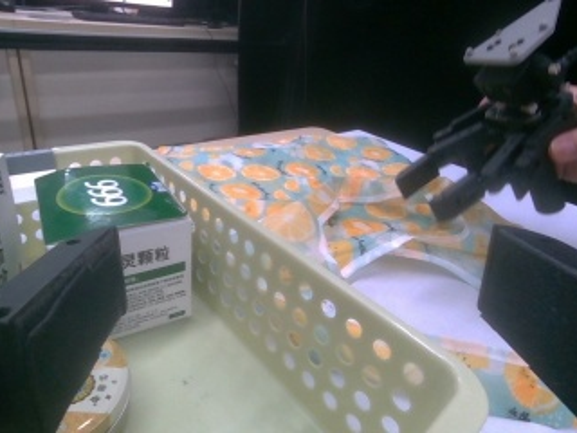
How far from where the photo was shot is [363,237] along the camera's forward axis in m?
0.374

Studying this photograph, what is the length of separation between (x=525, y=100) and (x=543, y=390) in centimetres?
19.6

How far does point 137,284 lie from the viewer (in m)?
0.219

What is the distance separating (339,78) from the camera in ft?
4.402

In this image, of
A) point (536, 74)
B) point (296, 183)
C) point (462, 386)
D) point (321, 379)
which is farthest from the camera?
point (296, 183)

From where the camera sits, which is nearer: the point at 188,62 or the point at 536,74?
the point at 536,74

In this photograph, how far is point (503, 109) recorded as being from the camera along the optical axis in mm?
314

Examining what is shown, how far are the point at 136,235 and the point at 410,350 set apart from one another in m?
0.145

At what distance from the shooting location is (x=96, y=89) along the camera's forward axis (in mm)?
1385

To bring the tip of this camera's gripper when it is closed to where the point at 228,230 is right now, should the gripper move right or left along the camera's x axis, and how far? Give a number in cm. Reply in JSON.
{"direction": "left", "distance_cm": 3.9}

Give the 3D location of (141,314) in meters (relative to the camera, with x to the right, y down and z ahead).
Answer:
(-0.089, 0.059, 0.230)

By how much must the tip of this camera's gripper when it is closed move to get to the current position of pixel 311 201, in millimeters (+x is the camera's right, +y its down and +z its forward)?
(21, -23, 314)

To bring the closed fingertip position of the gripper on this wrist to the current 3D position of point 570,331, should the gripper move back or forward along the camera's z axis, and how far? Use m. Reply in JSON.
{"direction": "back", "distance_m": 0.040}

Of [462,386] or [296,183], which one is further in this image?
[296,183]

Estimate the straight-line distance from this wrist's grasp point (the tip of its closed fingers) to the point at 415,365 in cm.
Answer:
8.0

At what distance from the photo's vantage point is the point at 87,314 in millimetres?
75

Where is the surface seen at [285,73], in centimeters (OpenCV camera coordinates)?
(-1.4, -58.5, 159.1)

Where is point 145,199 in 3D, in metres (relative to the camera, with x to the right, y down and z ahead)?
(-0.087, -0.010, 0.230)

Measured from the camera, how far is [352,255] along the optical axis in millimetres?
347

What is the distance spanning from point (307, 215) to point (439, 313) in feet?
0.508

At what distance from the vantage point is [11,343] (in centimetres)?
5.5

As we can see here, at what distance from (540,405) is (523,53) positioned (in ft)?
0.724

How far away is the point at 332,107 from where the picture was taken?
4.563ft

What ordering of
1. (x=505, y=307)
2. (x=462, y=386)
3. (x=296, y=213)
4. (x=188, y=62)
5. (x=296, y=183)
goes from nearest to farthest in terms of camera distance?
(x=505, y=307)
(x=462, y=386)
(x=296, y=213)
(x=296, y=183)
(x=188, y=62)

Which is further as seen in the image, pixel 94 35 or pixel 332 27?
pixel 332 27

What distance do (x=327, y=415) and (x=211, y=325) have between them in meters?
0.094

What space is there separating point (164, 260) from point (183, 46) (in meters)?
1.185
